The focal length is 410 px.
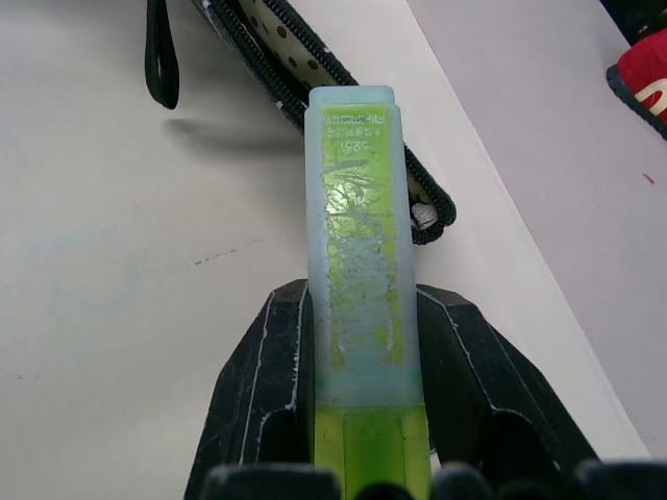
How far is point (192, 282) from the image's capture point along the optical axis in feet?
0.562

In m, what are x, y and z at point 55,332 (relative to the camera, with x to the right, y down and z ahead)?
(-0.097, 0.030, 0.145)

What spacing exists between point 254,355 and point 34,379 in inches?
4.53

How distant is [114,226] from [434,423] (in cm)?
14.6

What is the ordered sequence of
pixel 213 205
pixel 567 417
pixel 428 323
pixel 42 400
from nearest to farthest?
pixel 567 417 < pixel 428 323 < pixel 42 400 < pixel 213 205

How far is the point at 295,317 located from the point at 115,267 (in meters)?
0.118

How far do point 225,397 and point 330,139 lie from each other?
6.4 centimetres

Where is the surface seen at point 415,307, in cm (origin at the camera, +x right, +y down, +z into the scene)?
(1.9, 1.2, 8.8)

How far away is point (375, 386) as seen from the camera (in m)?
0.082

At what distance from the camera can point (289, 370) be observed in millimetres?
62

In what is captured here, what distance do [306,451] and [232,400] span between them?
0.014 metres

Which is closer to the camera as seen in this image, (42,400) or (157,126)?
(42,400)

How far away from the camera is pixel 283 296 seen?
0.273ft

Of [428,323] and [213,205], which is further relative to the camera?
[213,205]

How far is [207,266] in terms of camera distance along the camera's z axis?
17.7 cm

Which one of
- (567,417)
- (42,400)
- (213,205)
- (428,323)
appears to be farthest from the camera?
(213,205)

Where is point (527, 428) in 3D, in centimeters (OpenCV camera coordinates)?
(2.8, 2.5, 5.7)

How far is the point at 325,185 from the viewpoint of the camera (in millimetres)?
96

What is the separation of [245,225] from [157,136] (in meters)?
0.057

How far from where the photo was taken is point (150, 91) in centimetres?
17.1

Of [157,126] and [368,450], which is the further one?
[157,126]

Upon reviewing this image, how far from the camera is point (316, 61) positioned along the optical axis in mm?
141

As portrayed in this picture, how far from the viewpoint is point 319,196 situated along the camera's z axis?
96 millimetres
